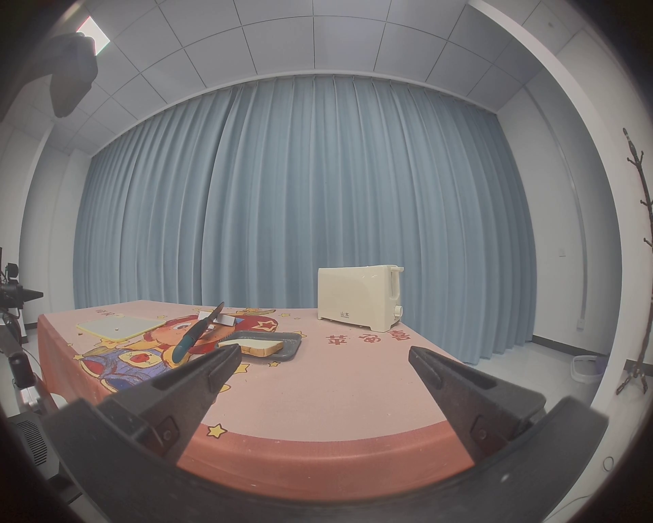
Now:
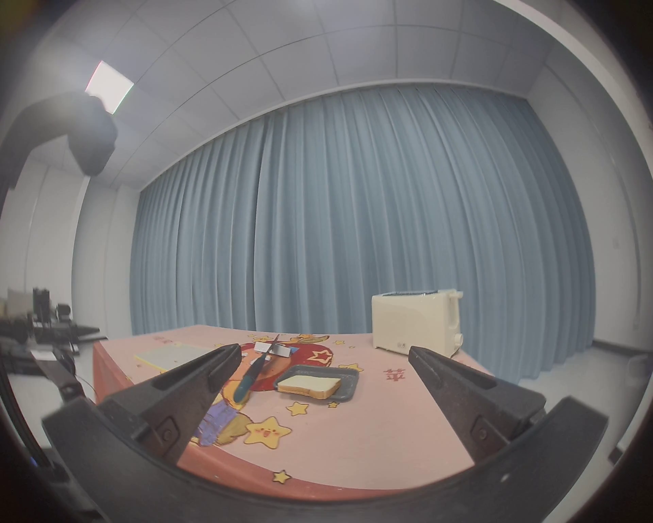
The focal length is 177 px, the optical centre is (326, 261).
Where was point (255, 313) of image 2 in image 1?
[202, 290]
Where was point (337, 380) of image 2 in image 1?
[279, 342]
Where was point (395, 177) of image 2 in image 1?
[354, 165]
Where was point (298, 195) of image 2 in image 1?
[256, 171]
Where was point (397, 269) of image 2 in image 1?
[346, 253]
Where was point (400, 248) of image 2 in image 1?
[351, 233]
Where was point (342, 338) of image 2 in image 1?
[288, 312]
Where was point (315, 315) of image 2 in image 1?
[263, 294]
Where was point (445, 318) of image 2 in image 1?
[385, 288]
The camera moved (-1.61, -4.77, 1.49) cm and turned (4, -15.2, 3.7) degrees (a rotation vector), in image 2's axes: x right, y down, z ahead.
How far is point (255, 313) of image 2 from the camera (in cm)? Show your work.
In image 1: (202, 290)
Lens distortion: too large to triangulate
Depth ≈ 126.6 cm
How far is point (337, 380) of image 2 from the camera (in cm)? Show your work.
In image 1: (279, 342)
Lens distortion: too large to triangulate
Depth ≈ 29.4 cm
